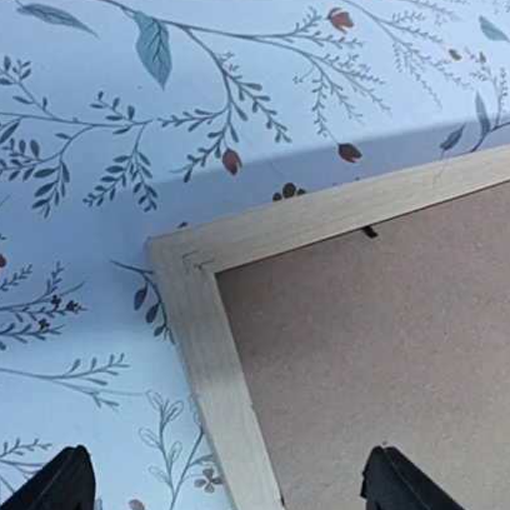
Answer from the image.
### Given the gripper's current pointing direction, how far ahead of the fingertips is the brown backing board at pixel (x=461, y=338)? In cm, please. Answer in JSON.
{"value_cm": 8}

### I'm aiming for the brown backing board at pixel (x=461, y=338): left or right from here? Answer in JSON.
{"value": "right"}

